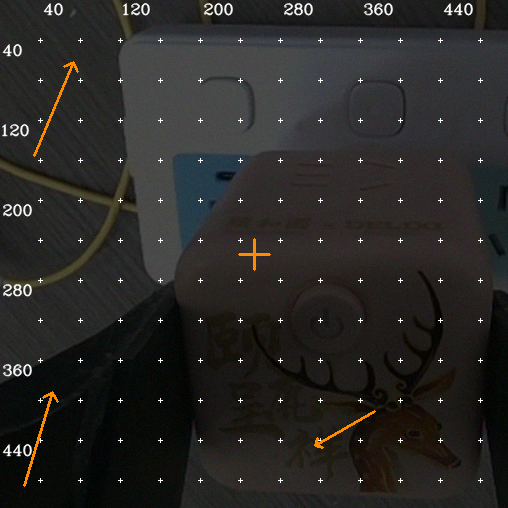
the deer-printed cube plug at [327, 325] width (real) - 0.06 metres
